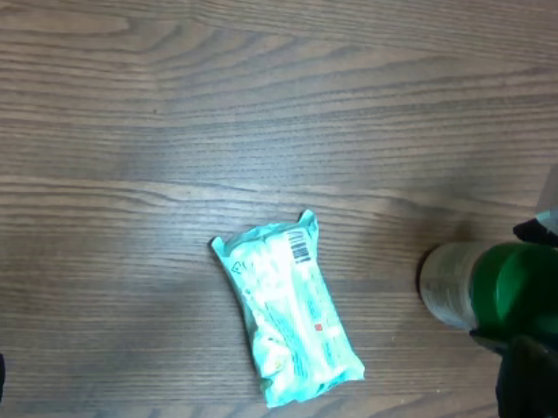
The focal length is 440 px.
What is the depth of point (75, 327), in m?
0.309
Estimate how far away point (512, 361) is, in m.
0.091
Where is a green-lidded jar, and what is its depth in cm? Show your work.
Position in the image: (501, 289)
Edge pixels: (500, 245), (500, 336)
Span in pixels = 336 - 245 = 91 px
True span ~ 5.9 cm
Distance from the camera = focal length * true span / span in pixels = 440 * 5.9 / 91 = 28.5 cm
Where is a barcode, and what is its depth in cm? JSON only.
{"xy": [296, 234], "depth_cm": 32.0}
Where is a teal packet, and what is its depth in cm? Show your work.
Position in the image: (305, 357)
Edge pixels: (261, 226), (316, 395)
Span in pixels = sqrt((316 - 261)**2 + (395 - 226)**2) = 178 px
True span ~ 12.5 cm
Distance from the camera = focal length * true span / span in pixels = 440 * 12.5 / 178 = 30.9 cm
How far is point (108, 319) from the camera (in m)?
0.313
